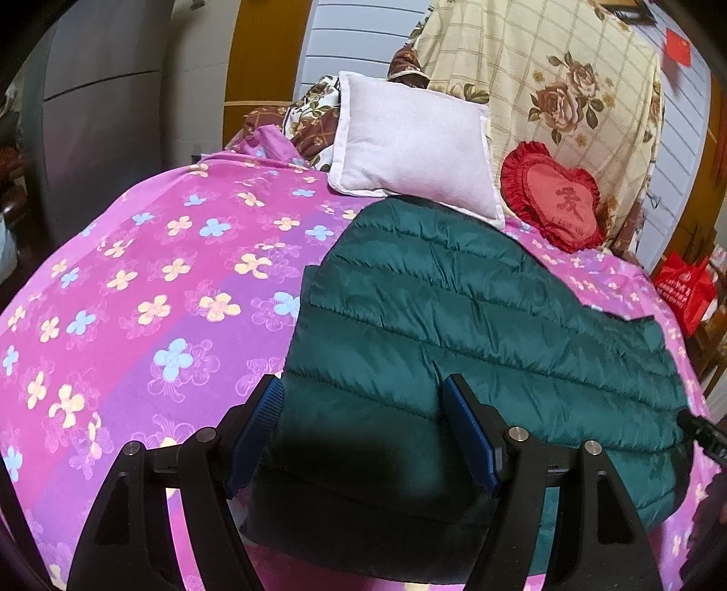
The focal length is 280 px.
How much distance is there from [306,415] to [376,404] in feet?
0.101

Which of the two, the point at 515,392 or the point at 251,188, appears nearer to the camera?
the point at 515,392

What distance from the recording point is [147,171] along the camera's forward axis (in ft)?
2.572

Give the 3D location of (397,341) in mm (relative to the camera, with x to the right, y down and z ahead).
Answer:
(16, 18, 135)

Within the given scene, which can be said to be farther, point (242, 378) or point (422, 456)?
point (242, 378)

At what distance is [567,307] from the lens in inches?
6.34

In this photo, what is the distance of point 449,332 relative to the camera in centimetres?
14.0

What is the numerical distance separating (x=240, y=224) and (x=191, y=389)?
24.6cm

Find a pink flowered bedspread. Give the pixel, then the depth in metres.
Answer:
[136,295], 0.221 metres

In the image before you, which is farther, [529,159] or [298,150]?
[529,159]

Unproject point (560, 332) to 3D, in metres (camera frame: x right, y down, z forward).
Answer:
(0.121, 0.016, 0.141)

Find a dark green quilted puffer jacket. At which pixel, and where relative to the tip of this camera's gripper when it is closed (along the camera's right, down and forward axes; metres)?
(454, 318), offset (0.048, -0.028, 0.014)

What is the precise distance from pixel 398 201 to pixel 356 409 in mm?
164

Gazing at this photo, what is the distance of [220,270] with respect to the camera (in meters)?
0.275

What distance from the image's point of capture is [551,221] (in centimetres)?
67.1

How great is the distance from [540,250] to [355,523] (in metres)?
0.620

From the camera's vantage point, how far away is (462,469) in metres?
0.095

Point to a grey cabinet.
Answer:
(105, 91)

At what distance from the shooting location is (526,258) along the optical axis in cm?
19.8

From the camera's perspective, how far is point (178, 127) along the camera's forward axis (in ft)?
3.080
